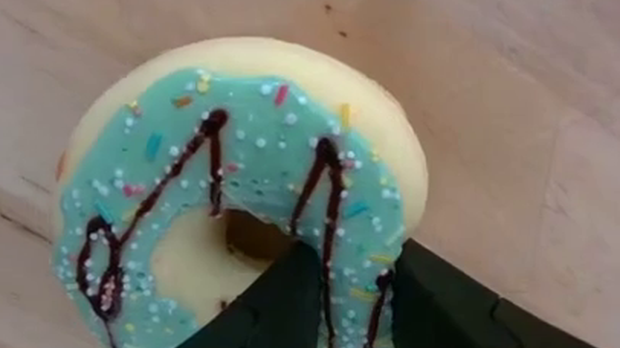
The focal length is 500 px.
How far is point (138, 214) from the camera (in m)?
0.091
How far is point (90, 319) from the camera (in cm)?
9.8
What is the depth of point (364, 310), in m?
0.095
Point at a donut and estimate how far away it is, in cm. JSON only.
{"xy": [245, 130], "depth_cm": 8.5}
